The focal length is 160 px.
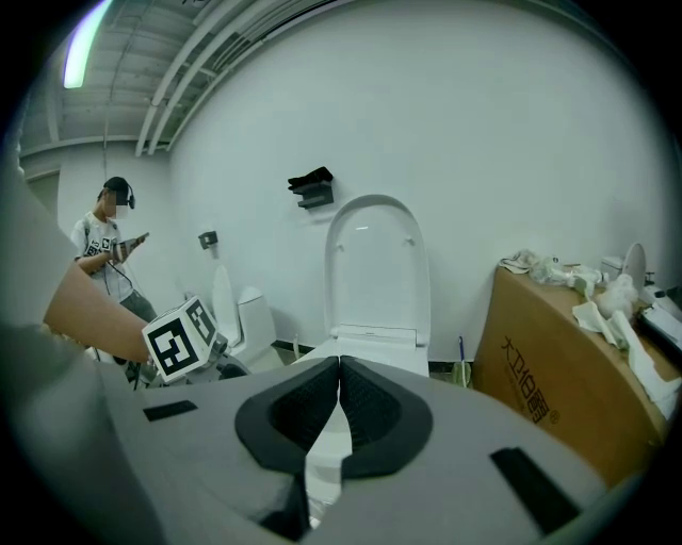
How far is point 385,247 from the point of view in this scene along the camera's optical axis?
546mm

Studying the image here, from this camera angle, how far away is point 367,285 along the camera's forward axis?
0.589 meters

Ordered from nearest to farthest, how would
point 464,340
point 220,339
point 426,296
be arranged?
point 220,339, point 426,296, point 464,340

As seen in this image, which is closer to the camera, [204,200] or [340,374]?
[340,374]

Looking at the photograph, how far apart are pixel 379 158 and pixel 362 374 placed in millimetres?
794

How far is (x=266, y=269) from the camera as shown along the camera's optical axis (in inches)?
41.31

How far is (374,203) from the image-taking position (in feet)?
1.764

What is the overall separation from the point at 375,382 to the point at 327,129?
964mm

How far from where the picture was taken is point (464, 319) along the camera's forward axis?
2.228 feet

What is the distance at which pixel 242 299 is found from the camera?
767 millimetres

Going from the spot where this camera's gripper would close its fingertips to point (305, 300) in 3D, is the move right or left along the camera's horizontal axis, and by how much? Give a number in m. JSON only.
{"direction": "left", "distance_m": 0.226}

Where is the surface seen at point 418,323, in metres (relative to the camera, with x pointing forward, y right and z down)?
(0.523, 0.268, 0.169)

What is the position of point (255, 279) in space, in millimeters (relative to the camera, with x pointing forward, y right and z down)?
(1125, -654, 33)

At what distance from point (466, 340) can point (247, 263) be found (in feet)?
4.913

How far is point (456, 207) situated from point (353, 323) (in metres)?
0.649

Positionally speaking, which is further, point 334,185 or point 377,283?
point 334,185

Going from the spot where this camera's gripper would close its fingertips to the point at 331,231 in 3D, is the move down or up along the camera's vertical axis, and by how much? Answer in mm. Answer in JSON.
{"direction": "up", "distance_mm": 216}

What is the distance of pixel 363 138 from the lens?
0.600m

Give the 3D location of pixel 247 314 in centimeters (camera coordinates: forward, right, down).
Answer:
(76.6, -49.8, 20.9)

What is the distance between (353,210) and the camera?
569 millimetres

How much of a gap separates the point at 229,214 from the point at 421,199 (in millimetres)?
1281

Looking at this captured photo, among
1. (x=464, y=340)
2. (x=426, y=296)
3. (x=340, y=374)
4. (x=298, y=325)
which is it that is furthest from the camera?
(x=298, y=325)

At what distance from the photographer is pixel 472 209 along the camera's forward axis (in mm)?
535

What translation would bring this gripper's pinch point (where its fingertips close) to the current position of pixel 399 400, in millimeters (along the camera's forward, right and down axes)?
(-53, 30, -2)

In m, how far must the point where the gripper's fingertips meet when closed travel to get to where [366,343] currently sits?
0.514

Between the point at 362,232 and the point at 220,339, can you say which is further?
the point at 362,232

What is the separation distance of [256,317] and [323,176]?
800mm
